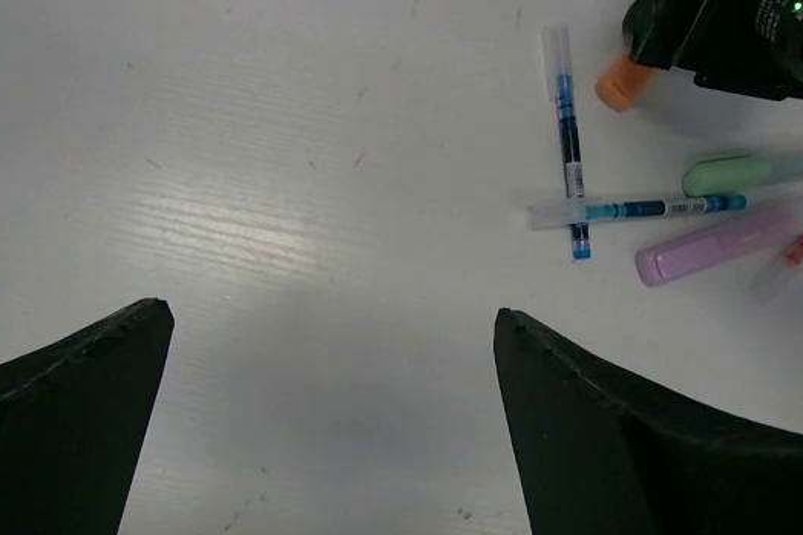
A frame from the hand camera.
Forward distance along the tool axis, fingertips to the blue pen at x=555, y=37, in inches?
9.9 inches
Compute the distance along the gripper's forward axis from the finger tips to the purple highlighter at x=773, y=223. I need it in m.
0.169 metres
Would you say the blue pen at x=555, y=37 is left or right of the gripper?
right
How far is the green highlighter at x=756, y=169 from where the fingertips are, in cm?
33.7 centimetres
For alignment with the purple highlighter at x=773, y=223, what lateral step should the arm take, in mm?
266 millimetres to the right
